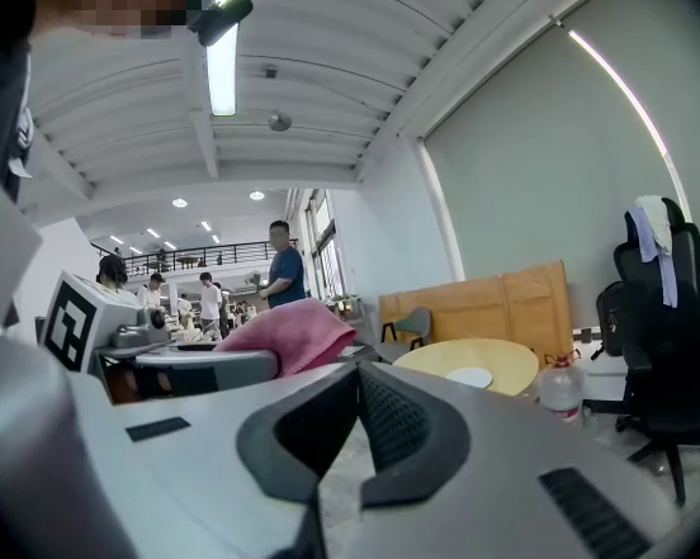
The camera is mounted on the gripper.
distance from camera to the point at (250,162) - 215.8 cm
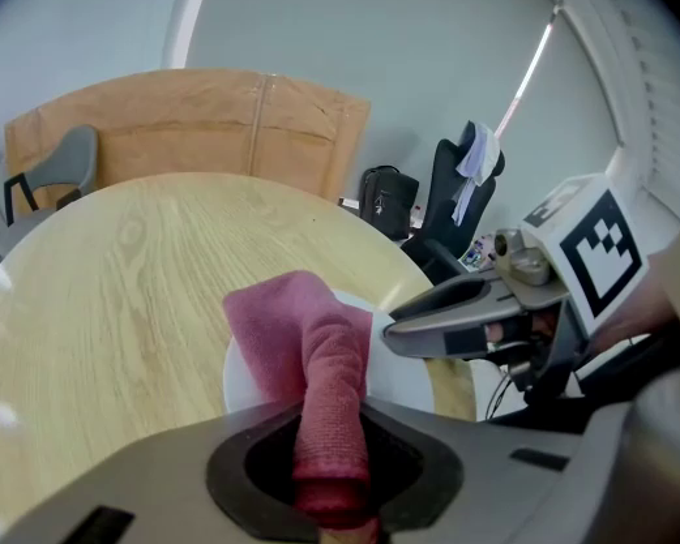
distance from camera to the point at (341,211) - 40.4 cm
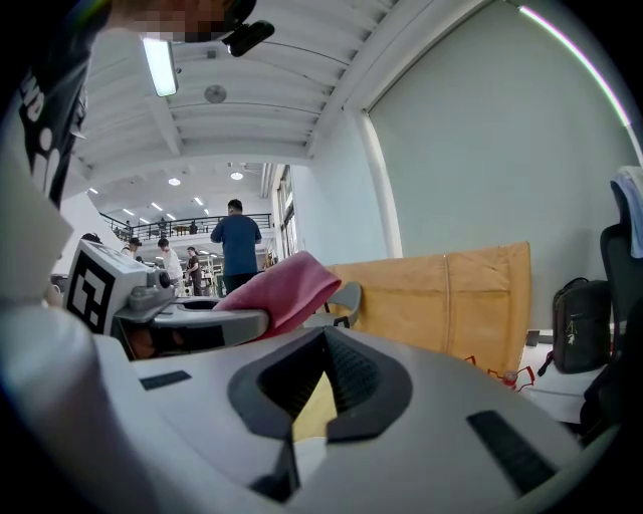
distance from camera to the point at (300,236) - 329.1 cm
